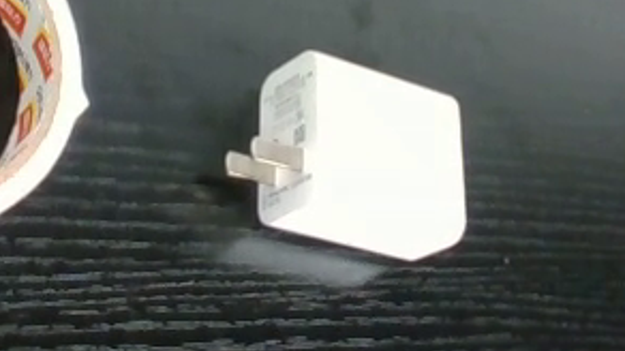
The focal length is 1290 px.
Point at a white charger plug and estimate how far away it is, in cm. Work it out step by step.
Location: (360, 157)
Opposite edges: (260, 130), (466, 188)
Size in the image = sqrt((466 - 260)^2 + (188 - 130)^2) = 214 px
Real size: about 6.2 cm
Depth = focal length * real size / size in the image = 1290 * 6.2 / 214 = 37.4 cm
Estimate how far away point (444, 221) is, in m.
0.364
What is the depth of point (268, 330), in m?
0.353
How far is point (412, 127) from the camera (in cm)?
37.0
